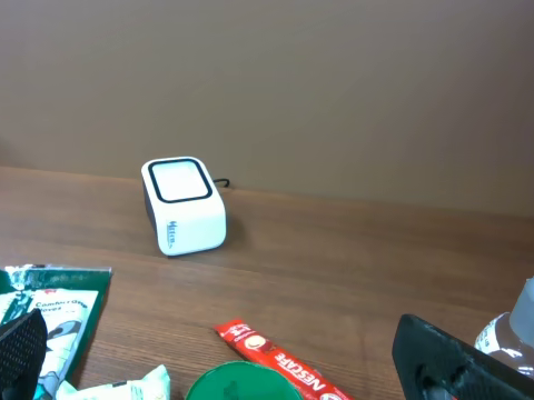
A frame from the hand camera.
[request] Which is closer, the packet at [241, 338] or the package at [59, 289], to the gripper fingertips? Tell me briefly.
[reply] the packet
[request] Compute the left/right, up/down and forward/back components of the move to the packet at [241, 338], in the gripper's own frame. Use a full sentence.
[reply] Move the gripper 1.8 cm to the right, 17.3 cm down and 16.6 cm forward.
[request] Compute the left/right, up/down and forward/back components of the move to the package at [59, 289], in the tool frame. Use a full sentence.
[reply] Go 16.9 cm to the left, 17.0 cm down and 22.9 cm forward.
